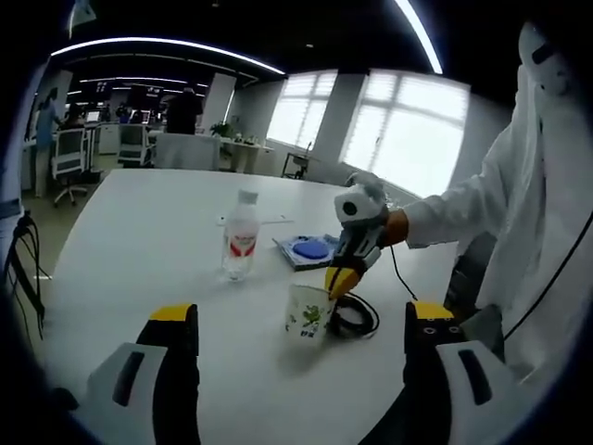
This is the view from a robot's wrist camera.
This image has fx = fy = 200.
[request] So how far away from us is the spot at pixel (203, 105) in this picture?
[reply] ~438.9 cm
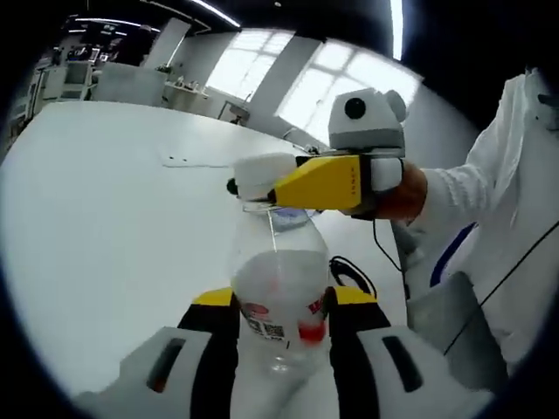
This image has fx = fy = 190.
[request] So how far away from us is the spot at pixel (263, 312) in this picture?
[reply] ~8.5 cm
